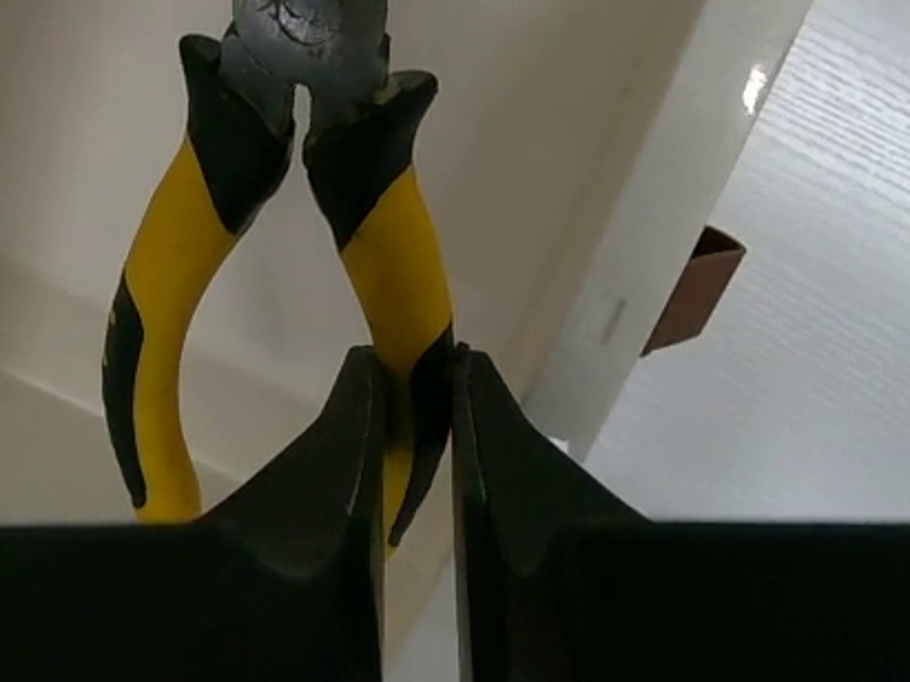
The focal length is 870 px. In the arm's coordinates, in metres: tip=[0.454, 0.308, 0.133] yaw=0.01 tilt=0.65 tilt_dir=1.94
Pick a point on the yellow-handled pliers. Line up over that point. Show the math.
Yellow-handled pliers: at (308, 14)
Spot straight below the gripper: (503, 246)
Offset right in the image: about -0.003 m
Offset up in the image: about 0.058 m
Image right, in the arm's axes = (cos(yaw), sin(yaw)) = (cos(0.01), sin(0.01)) = (1.000, 0.010)
Image up, in the arm's axes = (-sin(yaw), cos(yaw)) = (-0.010, 1.000)
Move = offset right * image right + offset up * image up = -0.003 * (1.000, 0.010) + 0.058 * (-0.010, 1.000) = (-0.004, 0.058) m
New position = tip + move = (0.454, 0.308) + (-0.004, 0.058) = (0.450, 0.366) m
Length of the move = sqrt((-0.004)^2 + 0.058^2) = 0.058 m
Lined up to begin with (within 0.02 m)? 0.058 >= 0.02, so no
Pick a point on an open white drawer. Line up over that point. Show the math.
Open white drawer: at (114, 202)
Spot straight below the gripper: (503, 246)
Offset right in the image: about -0.099 m
Offset up in the image: about 0.010 m
Image right, in the arm's axes = (cos(yaw), sin(yaw)) = (cos(0.01), sin(0.01)) = (1.000, 0.010)
Image up, in the arm's axes = (-sin(yaw), cos(yaw)) = (-0.010, 1.000)
Move = offset right * image right + offset up * image up = -0.099 * (1.000, 0.010) + 0.010 * (-0.010, 1.000) = (-0.099, 0.009) m
New position = tip + move = (0.454, 0.308) + (-0.099, 0.009) = (0.355, 0.317) m
Length of the move = sqrt((-0.099)^2 + 0.009^2) = 0.099 m
Lined up to begin with (within 0.02 m)? 0.099 >= 0.02, so no
